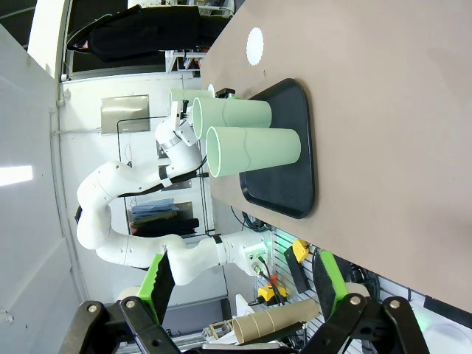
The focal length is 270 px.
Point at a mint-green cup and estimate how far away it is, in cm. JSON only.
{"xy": [237, 150], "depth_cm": 42.5}
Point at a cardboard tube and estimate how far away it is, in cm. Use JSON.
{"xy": [258, 324], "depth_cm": 65.1}
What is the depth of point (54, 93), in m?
3.225
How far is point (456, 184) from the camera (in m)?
0.210
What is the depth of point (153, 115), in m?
4.013
